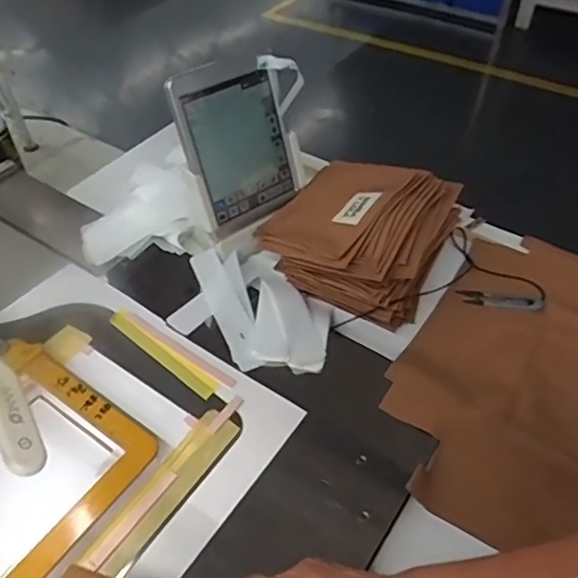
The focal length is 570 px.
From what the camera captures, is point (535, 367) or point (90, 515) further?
point (535, 367)

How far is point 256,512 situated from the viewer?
1.748 feet

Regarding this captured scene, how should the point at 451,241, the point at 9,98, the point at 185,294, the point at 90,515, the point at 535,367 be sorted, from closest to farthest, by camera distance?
the point at 90,515
the point at 535,367
the point at 185,294
the point at 451,241
the point at 9,98

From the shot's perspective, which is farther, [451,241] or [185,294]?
[451,241]

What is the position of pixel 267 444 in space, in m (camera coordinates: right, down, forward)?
(-0.021, 0.153, 0.569)

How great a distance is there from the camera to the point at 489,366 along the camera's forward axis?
2.117ft

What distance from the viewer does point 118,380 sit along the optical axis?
62.9 cm

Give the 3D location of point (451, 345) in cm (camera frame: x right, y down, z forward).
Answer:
(18.4, 6.4, 65.7)

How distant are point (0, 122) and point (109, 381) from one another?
1.760 feet

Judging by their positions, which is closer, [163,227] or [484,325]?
[484,325]

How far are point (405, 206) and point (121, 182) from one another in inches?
16.82

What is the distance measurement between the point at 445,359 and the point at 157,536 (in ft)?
1.143

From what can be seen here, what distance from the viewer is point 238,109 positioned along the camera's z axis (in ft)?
2.314

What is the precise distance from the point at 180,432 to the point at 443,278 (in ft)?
1.391

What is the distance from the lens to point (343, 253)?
66.0 cm

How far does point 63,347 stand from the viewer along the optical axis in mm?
649

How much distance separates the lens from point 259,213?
76.2 centimetres

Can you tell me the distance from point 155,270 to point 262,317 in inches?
6.54

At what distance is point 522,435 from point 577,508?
78 millimetres

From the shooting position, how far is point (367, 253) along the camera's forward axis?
658 mm

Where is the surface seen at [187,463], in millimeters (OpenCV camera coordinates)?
(-98, 168, 557)

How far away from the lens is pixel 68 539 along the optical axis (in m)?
0.505

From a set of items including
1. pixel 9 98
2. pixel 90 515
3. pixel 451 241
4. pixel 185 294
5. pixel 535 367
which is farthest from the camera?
pixel 9 98
